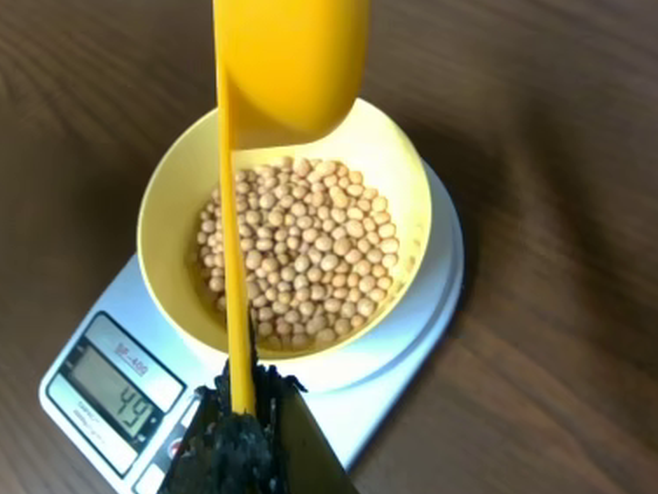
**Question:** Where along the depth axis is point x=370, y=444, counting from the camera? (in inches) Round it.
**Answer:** approximately 10 in

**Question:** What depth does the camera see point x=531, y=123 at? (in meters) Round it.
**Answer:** approximately 0.31 m

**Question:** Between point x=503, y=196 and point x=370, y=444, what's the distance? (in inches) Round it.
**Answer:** approximately 5 in

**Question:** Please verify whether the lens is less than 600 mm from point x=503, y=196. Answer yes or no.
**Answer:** yes

